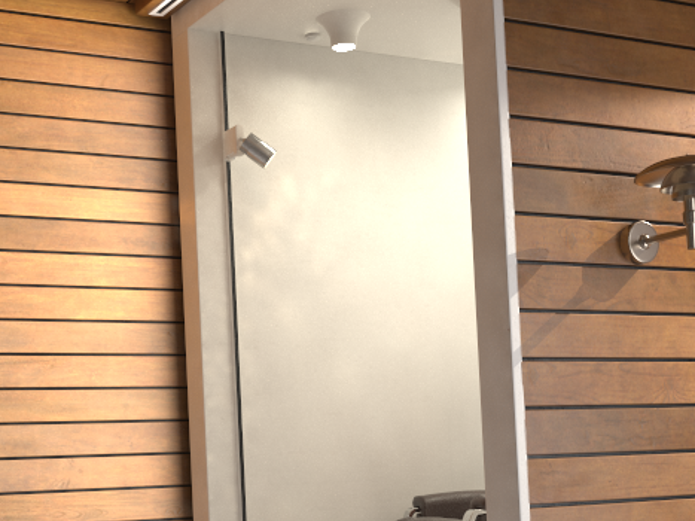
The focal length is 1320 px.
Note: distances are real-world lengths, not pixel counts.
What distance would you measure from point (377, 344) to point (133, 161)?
1.29m

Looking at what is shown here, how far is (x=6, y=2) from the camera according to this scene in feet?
17.1

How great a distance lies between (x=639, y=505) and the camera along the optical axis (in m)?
3.81

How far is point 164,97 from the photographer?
5.53m

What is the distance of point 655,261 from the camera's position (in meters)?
3.99

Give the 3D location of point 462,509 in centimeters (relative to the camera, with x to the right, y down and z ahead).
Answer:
(47, 102, 538)

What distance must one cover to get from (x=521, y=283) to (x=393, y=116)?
7.67 feet

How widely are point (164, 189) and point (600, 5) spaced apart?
210 centimetres

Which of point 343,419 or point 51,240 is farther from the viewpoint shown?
point 343,419

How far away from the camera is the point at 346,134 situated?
5.76 metres

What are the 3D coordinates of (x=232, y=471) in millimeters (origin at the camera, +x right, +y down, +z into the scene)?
(-454, 836, 5203)

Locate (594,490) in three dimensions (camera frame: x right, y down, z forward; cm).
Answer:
(69, 64, 373)

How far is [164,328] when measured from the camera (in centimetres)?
534

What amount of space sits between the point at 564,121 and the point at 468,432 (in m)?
2.28

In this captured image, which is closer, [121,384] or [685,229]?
[685,229]

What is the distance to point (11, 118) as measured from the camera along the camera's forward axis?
16.9 feet

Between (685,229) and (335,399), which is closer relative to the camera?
(685,229)

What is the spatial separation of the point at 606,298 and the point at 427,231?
2.11m

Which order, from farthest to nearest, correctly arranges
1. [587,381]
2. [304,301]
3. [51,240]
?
[304,301], [51,240], [587,381]

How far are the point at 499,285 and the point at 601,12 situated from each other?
0.89m

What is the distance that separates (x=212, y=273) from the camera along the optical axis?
530 centimetres

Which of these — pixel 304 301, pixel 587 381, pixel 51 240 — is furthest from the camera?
pixel 304 301

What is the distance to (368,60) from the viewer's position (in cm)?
589
